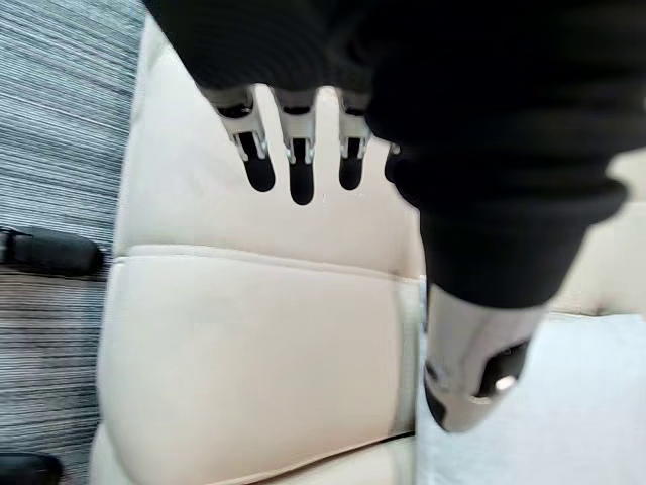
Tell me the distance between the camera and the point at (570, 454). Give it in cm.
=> ~31 centimeters
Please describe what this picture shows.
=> The picture shows a black and silver robotic hand above cream-coloured, padded upholstery, with a white surface at the lower right and a streaked grey floor at the left.
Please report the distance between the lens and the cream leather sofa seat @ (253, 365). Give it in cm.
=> ~24 centimeters
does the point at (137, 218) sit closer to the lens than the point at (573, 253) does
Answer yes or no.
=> no
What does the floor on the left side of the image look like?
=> Grey with fine, dark streaks
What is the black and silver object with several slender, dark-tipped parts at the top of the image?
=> It appears to be a robotic hand with jointed fingers.
